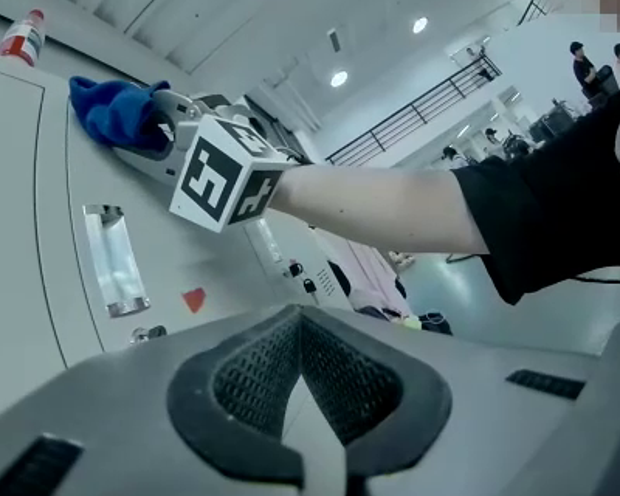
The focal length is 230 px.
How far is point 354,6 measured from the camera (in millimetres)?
868

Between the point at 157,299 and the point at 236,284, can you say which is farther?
the point at 236,284

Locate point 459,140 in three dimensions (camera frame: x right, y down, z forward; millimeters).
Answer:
(4199, -2781, 5394)

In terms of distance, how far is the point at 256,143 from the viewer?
17.7 cm

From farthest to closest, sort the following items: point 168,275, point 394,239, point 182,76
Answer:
point 182,76 > point 394,239 > point 168,275

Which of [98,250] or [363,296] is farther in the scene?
[363,296]

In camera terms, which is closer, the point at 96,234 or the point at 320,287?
the point at 96,234

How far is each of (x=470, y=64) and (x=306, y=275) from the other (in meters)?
7.433

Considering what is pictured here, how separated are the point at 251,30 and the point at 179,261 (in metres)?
1.482

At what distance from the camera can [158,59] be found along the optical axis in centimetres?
89.9

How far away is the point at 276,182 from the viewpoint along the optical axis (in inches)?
8.00

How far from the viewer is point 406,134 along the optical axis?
552.1 cm

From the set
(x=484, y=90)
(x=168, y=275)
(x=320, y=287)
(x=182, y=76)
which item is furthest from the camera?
(x=484, y=90)

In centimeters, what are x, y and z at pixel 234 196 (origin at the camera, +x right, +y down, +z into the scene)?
(-5.5, -3.7, 16.2)

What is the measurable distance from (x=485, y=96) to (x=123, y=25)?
729.6 cm

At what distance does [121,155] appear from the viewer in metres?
0.205

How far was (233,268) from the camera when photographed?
12.66 inches

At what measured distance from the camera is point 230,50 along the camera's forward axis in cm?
104.2

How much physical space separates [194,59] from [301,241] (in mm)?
1400

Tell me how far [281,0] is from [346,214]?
1478mm

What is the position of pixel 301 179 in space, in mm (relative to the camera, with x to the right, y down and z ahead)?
(-9, -76, 250)

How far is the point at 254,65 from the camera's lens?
3.586ft

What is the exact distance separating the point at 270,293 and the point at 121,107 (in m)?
0.322
